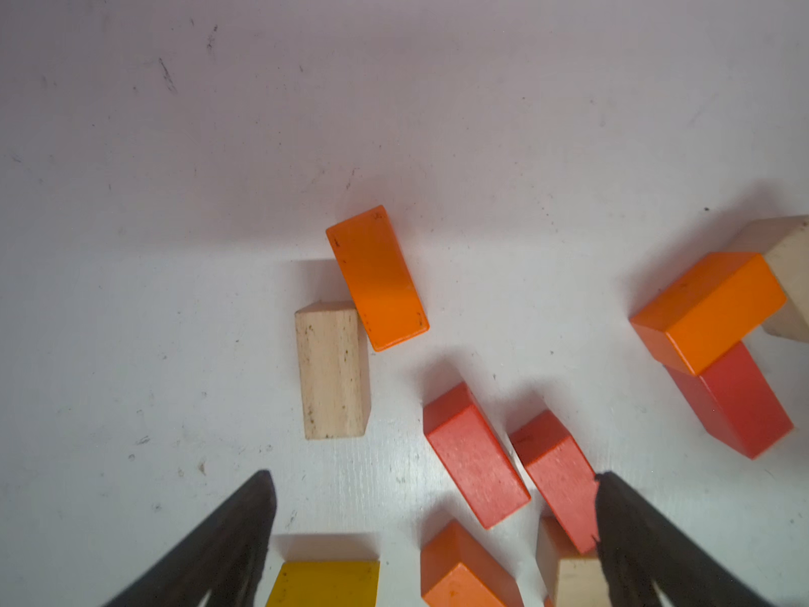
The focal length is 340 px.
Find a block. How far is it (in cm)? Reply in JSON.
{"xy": [362, 239], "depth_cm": 15.5}
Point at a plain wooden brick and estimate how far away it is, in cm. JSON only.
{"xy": [331, 342], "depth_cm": 15.9}
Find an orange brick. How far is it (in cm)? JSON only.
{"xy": [726, 294], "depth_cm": 16.8}
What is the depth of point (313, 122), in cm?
17.6
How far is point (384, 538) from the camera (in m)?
0.20
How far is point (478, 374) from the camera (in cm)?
19.4
